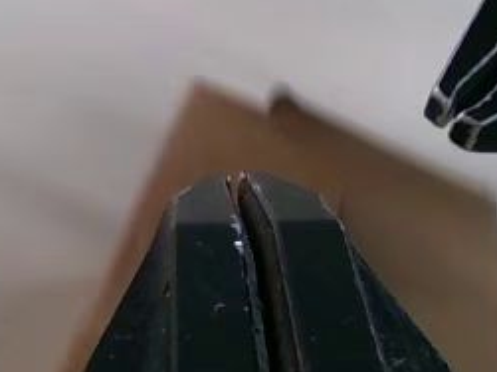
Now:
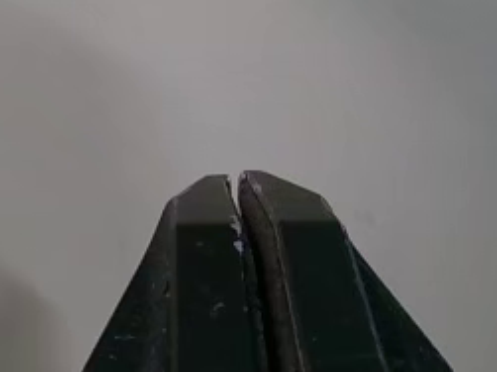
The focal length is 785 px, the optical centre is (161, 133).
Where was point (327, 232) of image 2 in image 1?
on the gripper
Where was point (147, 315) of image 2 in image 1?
on the gripper
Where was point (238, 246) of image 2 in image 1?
on the gripper
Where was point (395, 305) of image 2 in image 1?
on the gripper
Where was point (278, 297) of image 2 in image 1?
on the gripper
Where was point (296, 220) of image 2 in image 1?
on the gripper
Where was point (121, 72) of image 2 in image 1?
out of view
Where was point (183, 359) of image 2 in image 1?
on the gripper
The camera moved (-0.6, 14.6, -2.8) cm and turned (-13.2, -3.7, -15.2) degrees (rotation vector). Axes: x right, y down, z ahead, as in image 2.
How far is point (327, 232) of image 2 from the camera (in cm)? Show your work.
Same point in image 1: it moves with the camera, so can't triangulate
Estimated depth ≈ 7.5 cm
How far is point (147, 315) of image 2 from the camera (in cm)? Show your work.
Same point in image 1: it moves with the camera, so can't triangulate
Estimated depth ≈ 6.9 cm
